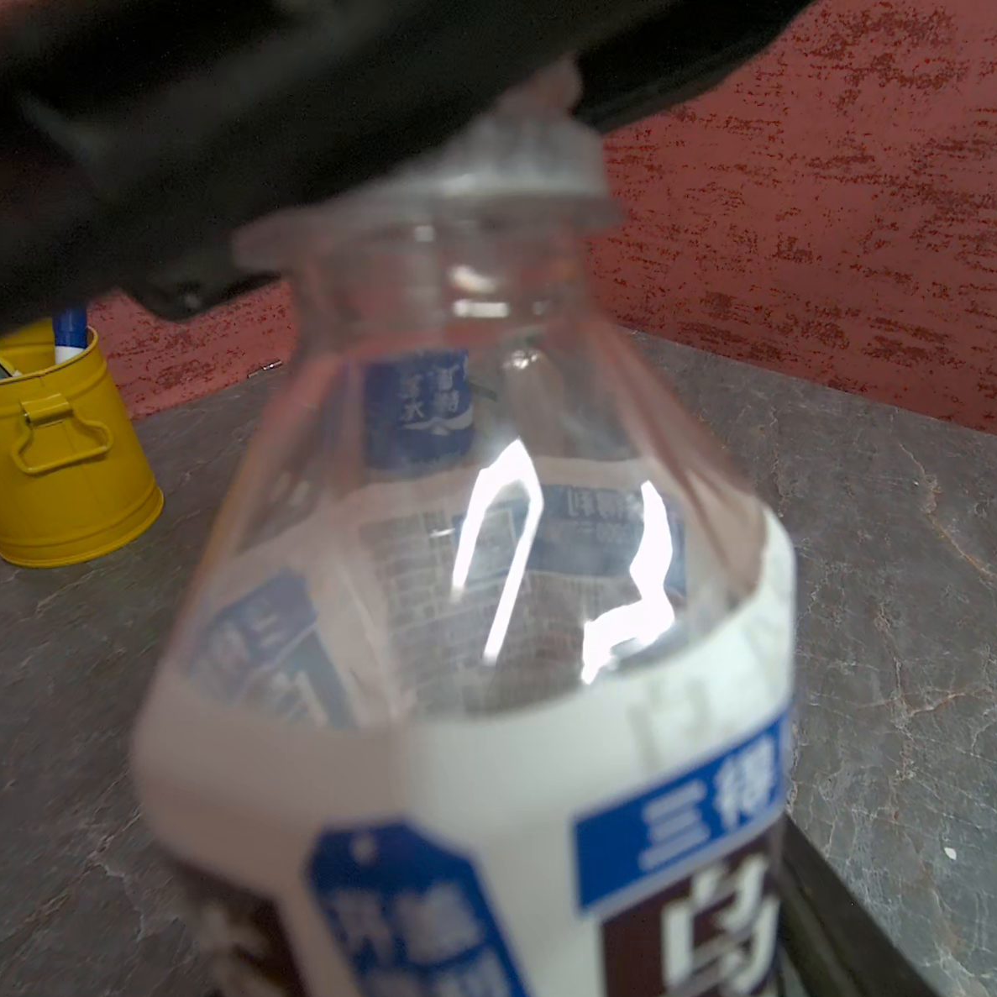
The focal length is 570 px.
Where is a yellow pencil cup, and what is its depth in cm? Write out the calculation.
Position in the image: (35, 443)
Opposite edges: (4, 379), (79, 561)
Size in pixels = √((79 − 4)² + (561 − 379)²) = 197 px
Actual size ≈ 11.1 cm
Distance = focal length × actual size / size in pixels = 570 × 11.1 / 197 = 32.1 cm
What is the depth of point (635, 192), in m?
0.728
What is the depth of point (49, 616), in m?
0.322
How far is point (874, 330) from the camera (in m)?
0.650
